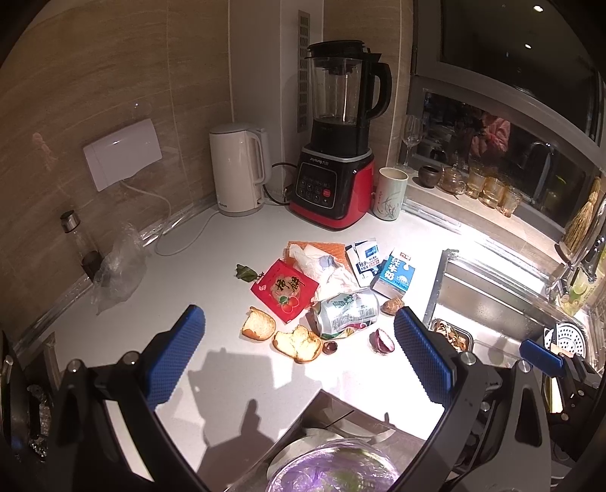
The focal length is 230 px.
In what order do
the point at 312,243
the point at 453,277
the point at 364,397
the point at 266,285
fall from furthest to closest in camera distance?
the point at 453,277 > the point at 312,243 > the point at 266,285 > the point at 364,397

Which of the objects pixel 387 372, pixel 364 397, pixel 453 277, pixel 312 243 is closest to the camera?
pixel 364 397

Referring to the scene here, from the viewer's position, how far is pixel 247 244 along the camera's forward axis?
0.566 m

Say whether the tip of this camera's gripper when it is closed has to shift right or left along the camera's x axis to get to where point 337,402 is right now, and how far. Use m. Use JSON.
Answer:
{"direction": "right", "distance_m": 0.061}

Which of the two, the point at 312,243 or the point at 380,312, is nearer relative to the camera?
the point at 380,312

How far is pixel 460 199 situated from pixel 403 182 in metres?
0.233

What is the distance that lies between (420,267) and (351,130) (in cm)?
36.4

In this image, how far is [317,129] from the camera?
20.57 inches

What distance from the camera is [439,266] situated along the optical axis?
50.7cm

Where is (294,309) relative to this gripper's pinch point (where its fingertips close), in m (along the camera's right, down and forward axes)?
(-0.008, 0.080, 0.281)

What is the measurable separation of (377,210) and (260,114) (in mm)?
435

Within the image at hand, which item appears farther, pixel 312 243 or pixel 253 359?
pixel 312 243

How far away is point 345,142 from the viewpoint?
0.507 metres

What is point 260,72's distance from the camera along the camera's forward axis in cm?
49.4

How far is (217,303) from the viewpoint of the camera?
432 mm

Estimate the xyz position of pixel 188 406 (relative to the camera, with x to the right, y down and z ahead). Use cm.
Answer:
(-17.3, 25.2, 27.2)

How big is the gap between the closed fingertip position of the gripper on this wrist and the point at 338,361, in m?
0.273

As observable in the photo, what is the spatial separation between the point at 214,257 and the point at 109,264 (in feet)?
0.866

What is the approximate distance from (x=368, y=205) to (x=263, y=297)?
1.338ft

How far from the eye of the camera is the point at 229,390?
0.994ft

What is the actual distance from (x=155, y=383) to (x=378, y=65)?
582mm

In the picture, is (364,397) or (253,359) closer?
(364,397)

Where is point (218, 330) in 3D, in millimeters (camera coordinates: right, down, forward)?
(-145, 153, 387)

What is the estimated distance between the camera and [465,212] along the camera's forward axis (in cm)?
56.3

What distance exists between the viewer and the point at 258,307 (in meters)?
0.429

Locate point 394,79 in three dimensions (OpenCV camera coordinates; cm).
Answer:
(26.2, -45.7, 47.6)

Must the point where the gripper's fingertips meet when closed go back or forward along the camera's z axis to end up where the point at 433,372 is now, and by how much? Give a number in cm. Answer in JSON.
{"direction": "back", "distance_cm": 6.1}
